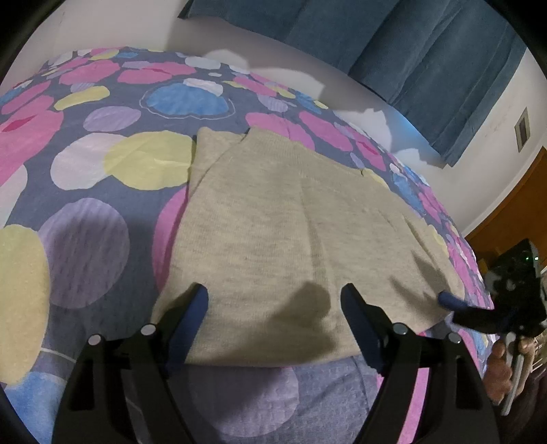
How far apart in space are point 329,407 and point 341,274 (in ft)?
0.325

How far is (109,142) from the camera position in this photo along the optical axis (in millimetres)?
140

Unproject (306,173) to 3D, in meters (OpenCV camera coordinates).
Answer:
(0.037, -0.070, 0.239)

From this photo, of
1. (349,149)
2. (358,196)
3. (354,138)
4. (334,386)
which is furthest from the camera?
(354,138)

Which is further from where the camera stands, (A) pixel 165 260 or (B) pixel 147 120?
(B) pixel 147 120

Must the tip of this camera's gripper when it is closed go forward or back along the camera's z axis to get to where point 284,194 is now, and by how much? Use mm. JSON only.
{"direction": "forward", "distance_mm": 57}

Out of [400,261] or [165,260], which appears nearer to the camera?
[165,260]

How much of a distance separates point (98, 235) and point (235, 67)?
0.636 meters

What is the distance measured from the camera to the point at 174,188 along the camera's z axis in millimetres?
148

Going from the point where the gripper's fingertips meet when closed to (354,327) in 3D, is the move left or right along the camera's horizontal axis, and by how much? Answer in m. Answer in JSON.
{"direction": "right", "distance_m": 0.040}

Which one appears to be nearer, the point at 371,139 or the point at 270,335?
the point at 270,335

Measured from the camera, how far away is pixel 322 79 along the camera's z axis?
1.849 feet

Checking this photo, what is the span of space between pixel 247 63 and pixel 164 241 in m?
0.664

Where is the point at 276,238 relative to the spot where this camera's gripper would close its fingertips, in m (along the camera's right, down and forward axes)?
(0.001, -0.031, 0.019)

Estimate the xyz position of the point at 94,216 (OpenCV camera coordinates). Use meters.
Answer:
(-0.119, -0.011, 0.100)

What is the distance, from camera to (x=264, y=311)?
112mm

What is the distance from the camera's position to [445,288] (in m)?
0.222

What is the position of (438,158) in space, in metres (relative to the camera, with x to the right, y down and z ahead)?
(0.930, -0.416, 0.859)

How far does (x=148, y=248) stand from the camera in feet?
0.358

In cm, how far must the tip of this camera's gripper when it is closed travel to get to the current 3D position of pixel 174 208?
8.8

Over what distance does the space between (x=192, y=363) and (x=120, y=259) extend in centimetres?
7.0

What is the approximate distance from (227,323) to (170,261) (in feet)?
0.160

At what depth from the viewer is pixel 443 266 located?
0.873 ft

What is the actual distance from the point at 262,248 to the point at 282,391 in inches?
3.58

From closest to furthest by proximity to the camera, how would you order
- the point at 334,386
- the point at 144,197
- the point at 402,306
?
1. the point at 334,386
2. the point at 144,197
3. the point at 402,306

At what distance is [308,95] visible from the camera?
2.008 ft

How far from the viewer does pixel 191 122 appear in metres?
0.220
